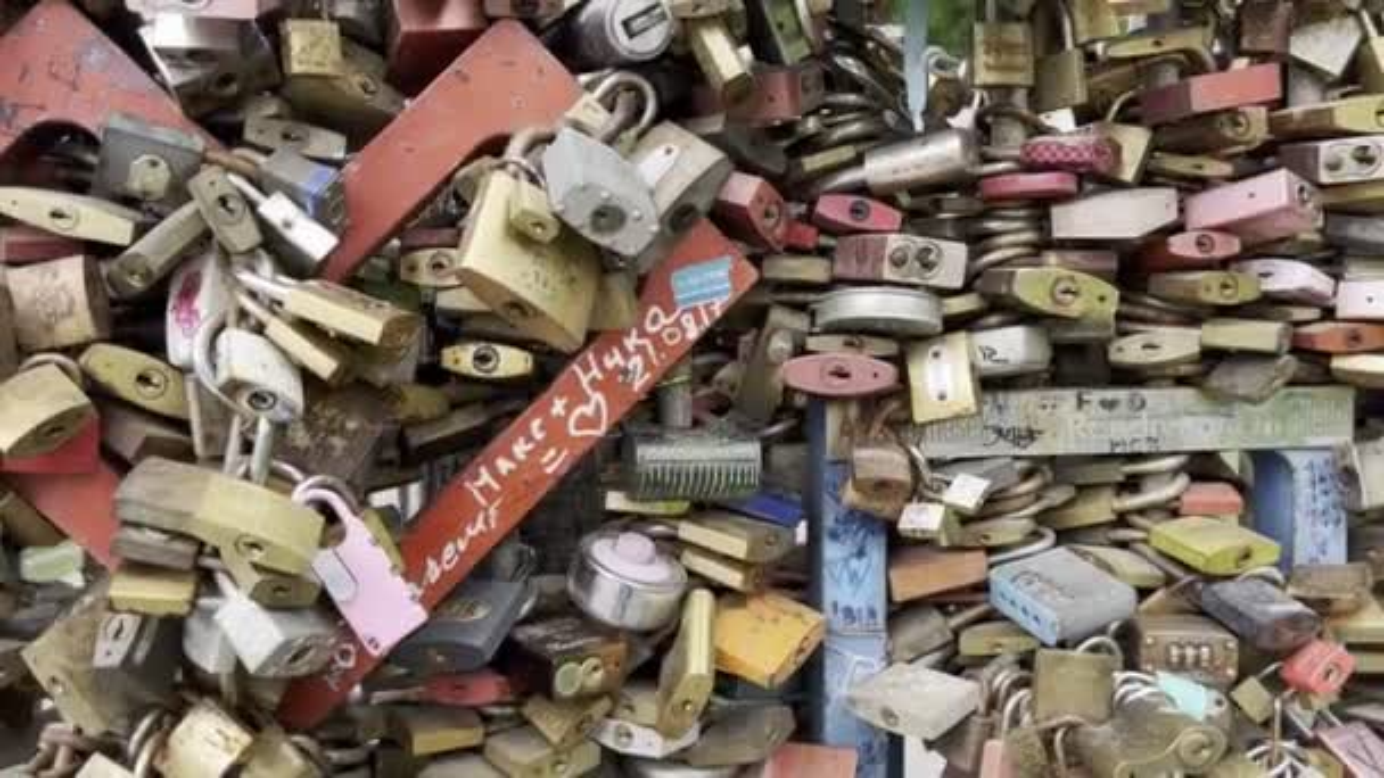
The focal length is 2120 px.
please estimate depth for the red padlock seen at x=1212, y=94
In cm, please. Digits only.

80.2

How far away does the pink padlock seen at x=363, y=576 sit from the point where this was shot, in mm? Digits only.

722

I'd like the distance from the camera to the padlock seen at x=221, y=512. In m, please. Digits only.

0.688

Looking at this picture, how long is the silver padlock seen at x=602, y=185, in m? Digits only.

0.063

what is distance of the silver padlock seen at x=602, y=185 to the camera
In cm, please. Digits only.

71.4

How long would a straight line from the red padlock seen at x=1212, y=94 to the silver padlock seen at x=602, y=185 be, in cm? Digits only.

24.7

